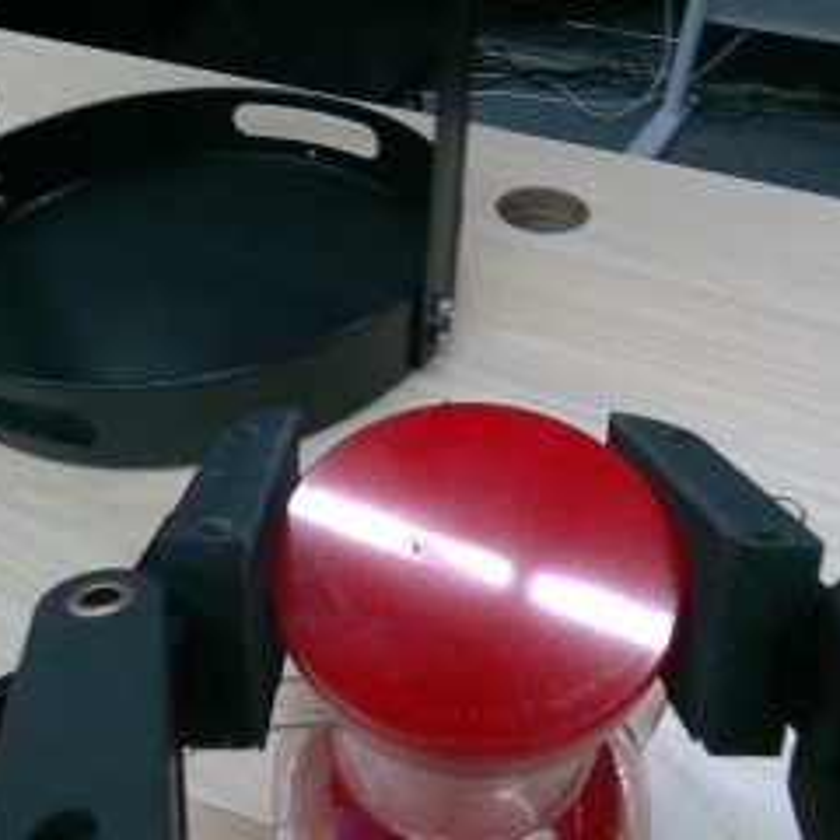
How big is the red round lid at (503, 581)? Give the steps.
Real span ≈ 4.1 cm
Edge pixels: (274, 581), (680, 581)
Span in pixels = 680 − 274 = 406 px
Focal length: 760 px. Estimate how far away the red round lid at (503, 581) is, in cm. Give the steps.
Distance = focal length × real span / span in pixels = 760 × 4.1 / 406 = 7.7 cm
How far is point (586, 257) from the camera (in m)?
0.375
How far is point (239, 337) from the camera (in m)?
0.329
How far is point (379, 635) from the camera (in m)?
0.073
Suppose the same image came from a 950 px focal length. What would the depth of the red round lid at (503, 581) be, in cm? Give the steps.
Distance = focal length × real span / span in pixels = 950 × 4.1 / 406 = 9.6 cm
